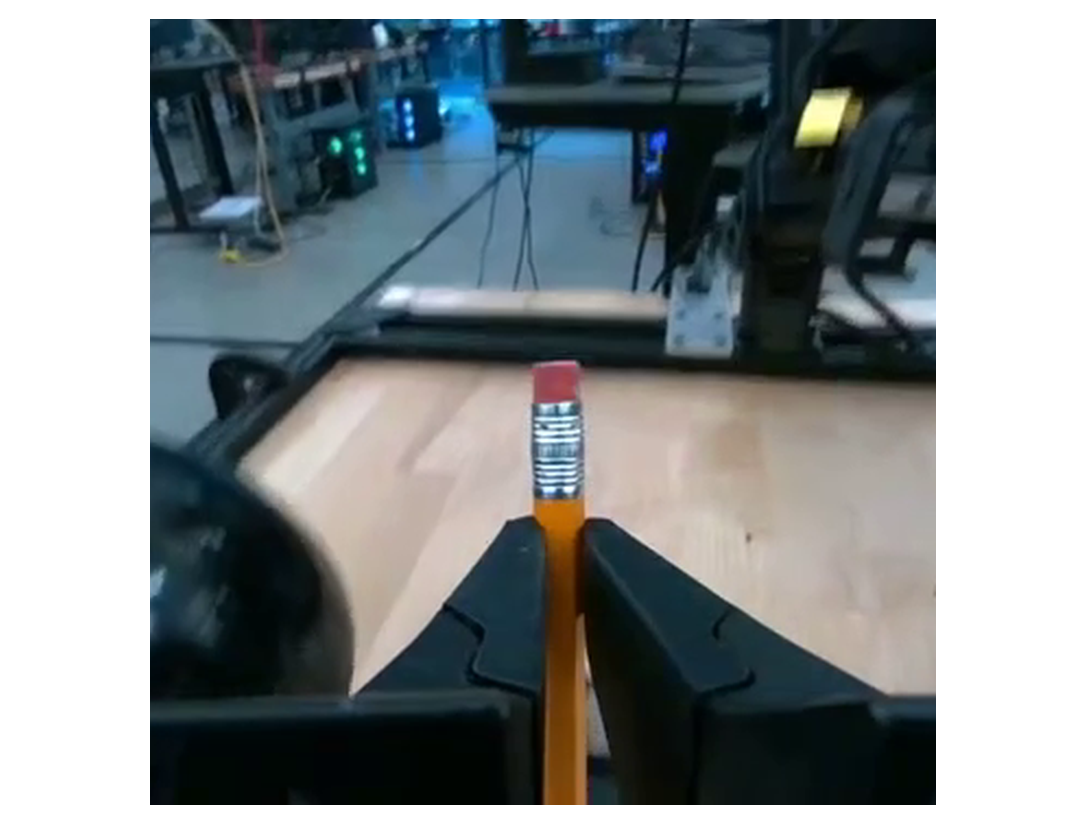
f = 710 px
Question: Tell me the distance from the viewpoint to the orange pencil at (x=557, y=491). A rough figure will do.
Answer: The distance between the lens and the orange pencil at (x=557, y=491) is 105 millimetres.

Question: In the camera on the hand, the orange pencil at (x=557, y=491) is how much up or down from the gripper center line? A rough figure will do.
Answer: In the gripper frame, the vertical correction needed to align with the orange pencil at (x=557, y=491) is 10 millimetres up.

